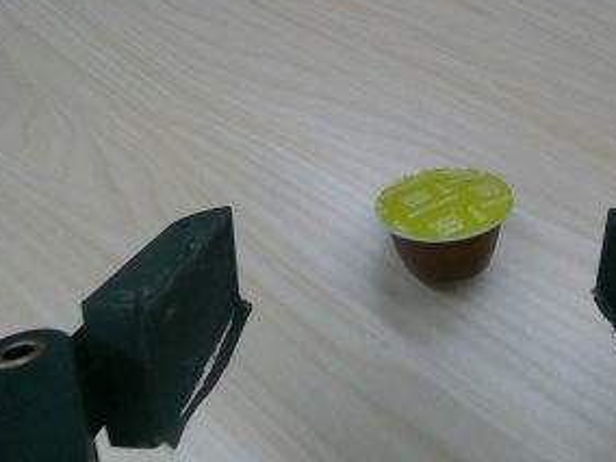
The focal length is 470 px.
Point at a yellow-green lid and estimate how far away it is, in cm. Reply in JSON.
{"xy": [443, 204], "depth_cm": 18.0}
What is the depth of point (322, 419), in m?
0.17
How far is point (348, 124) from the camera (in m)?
0.26
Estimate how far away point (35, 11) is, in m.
0.33
